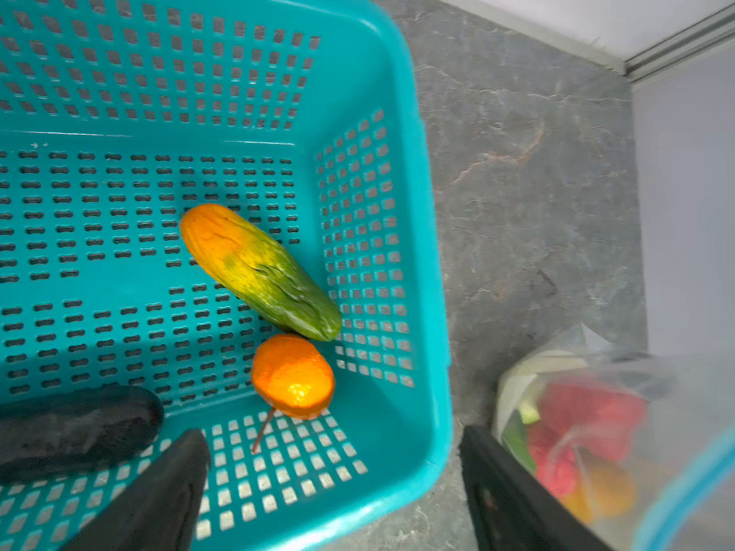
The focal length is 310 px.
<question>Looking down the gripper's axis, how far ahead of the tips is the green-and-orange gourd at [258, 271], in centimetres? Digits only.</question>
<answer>12.0</answer>
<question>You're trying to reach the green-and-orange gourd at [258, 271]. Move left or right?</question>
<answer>left</answer>
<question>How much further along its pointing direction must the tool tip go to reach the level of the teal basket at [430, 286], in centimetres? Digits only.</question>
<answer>9.8</answer>
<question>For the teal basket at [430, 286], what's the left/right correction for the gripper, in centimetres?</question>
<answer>right: 6.3</answer>
